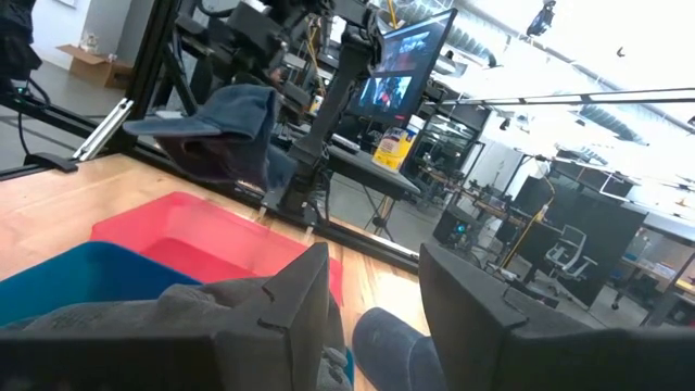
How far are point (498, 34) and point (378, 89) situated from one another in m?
3.339

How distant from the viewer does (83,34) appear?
3.753 meters

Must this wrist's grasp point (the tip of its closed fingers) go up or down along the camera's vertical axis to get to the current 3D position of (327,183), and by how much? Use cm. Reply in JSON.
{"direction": "up", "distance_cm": 5.0}

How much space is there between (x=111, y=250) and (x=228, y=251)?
20.1 cm

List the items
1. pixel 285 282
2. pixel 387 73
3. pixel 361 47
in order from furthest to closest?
pixel 387 73, pixel 361 47, pixel 285 282

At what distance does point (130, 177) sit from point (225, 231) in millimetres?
269

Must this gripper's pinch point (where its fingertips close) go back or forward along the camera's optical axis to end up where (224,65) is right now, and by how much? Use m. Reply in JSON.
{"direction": "forward", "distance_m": 0.315}

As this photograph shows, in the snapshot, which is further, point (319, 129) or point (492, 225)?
point (492, 225)

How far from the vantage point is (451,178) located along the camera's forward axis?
4644mm

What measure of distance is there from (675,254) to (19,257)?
4.901 meters

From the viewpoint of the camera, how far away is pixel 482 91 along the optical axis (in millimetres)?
4509

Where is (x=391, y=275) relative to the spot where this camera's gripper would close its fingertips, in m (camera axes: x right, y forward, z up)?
(0.091, 0.656, -0.152)

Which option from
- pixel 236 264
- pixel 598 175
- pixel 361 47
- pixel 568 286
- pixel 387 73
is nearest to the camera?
pixel 236 264

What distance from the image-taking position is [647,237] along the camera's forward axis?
12.077ft

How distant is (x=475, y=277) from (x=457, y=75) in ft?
15.989

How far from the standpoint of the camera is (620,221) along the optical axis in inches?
135.32

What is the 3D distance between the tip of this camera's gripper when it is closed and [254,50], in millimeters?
383

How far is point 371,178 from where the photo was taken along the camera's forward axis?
113.0 centimetres

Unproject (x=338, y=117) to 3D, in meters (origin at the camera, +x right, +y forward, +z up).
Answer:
(-0.014, 0.739, 0.166)

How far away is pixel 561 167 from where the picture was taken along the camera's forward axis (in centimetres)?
426.7

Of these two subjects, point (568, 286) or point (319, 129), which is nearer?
point (319, 129)

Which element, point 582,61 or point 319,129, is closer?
point 319,129

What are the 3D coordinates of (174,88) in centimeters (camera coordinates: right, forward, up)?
(-36.9, 75.5, 23.4)

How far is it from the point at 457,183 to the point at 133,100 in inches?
172.01

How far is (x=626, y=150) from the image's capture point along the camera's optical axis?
402.0cm

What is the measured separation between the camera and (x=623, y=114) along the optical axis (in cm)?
401.7

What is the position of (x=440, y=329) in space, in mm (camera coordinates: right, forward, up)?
(24, 87, -33)
